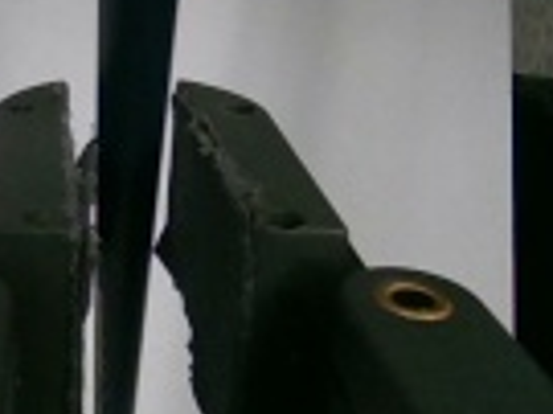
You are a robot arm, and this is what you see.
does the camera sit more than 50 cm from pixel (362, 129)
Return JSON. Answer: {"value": false}
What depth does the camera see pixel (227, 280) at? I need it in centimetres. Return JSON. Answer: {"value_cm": 8.3}
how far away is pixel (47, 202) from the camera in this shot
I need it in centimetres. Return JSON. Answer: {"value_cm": 7.6}
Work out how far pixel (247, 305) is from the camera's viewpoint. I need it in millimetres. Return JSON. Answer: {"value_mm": 79}
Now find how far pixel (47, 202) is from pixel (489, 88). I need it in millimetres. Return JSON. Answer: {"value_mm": 184}
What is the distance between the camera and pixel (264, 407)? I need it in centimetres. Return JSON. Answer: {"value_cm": 8.2}
